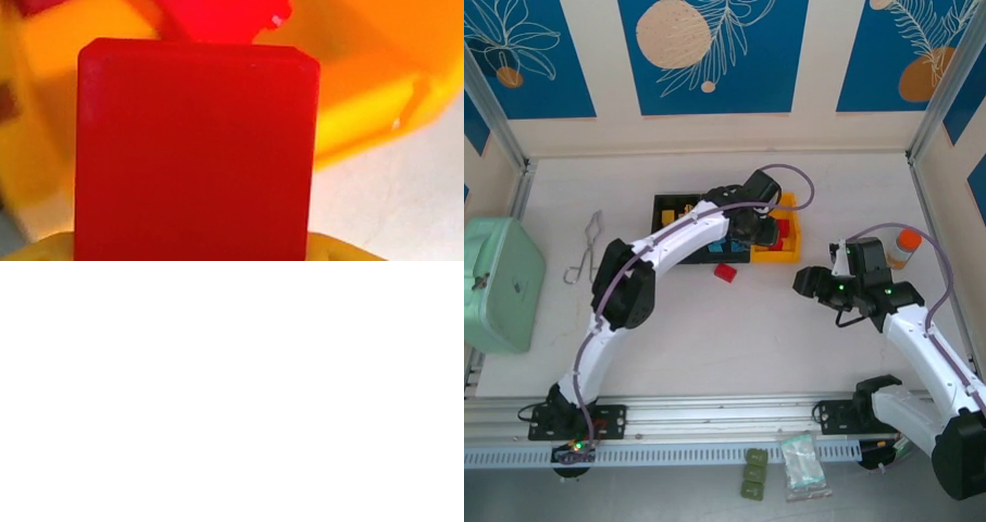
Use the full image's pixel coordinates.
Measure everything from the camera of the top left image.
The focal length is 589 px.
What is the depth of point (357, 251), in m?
0.084
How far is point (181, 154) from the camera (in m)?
0.075
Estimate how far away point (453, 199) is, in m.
0.217
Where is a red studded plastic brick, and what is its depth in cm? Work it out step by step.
Location: (194, 188)
Endpoints: (76, 185), (309, 198)
Size in pixels = sqrt((309 - 76)**2 + (198 - 185)**2) = 233 px
Actual size ~ 3.0 cm
Distance = focal length * actual size / size in pixels = 589 * 3.0 / 233 = 7.6 cm
